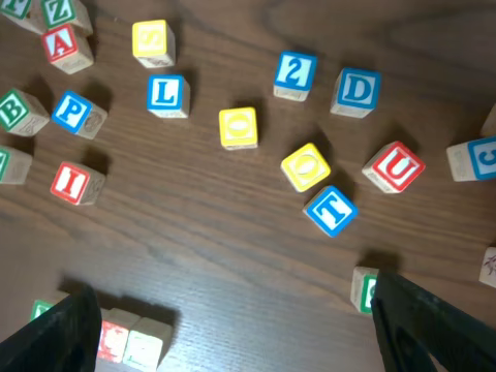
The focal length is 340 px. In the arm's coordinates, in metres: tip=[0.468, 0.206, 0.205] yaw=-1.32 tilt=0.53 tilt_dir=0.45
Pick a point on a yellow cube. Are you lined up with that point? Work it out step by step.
Yellow cube: pixel (306, 168)
Where the gripper would land: (255, 244)
Gap right in the image ≈ 0.043 m
Gap up in the image ≈ 0.062 m
Image right, in the arm's axes = (cos(yaw), sin(yaw)) = (cos(-1.32), sin(-1.32)) = (0.248, -0.969)
Image up, in the arm's axes = (-sin(yaw), cos(yaw)) = (0.969, 0.248)
Move = gap right · image right + gap up · image up = 0.043 · (0.248, -0.969) + 0.062 · (0.969, 0.248) = (0.071, -0.026) m
Goal = tip + move = (0.468, 0.206) + (0.071, -0.026) = (0.539, 0.180) m
Distance to move = √(0.071² + (-0.026)²) = 0.076 m
Lined up (within 0.02 m)? 0.076 ≥ 0.02, so no
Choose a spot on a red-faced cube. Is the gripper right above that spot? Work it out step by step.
Red-faced cube: pixel (393, 168)
Where the gripper would land: (255, 244)
Gap right in the image ≈ 0.109 m
Gap up in the image ≈ 0.062 m
Image right, in the arm's axes = (cos(yaw), sin(yaw)) = (cos(-1.32), sin(-1.32)) = (0.248, -0.969)
Image up, in the arm's axes = (-sin(yaw), cos(yaw)) = (0.969, 0.248)
Move = gap right · image right + gap up · image up = 0.109 · (0.248, -0.969) + 0.062 · (0.969, 0.248) = (0.087, -0.090) m
Goal = tip + move = (0.468, 0.206) + (0.087, -0.090) = (0.555, 0.116) m
Distance to move = √(0.087² + (-0.090)²) = 0.125 m
Lined up (within 0.02 m)? 0.125 ≥ 0.02, so no
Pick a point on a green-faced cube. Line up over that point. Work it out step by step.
Green-faced cube: pixel (21, 115)
Where the gripper would land: (255, 244)
Gap right in the image ≈ -0.210 m
Gap up in the image ≈ 0.116 m
Image right, in the arm's axes = (cos(yaw), sin(yaw)) = (cos(-1.32), sin(-1.32)) = (0.248, -0.969)
Image up, in the arm's axes = (-sin(yaw), cos(yaw)) = (0.969, 0.248)
Move = gap right · image right + gap up · image up = -0.210 · (0.248, -0.969) + 0.116 · (0.969, 0.248) = (0.060, 0.232) m
Goal = tip + move = (0.468, 0.206) + (0.060, 0.232) = (0.528, 0.438) m
Distance to move = √(0.060² + 0.232²) = 0.240 m
Lined up before the move (within 0.02 m)? 0.240 ≥ 0.02, so no
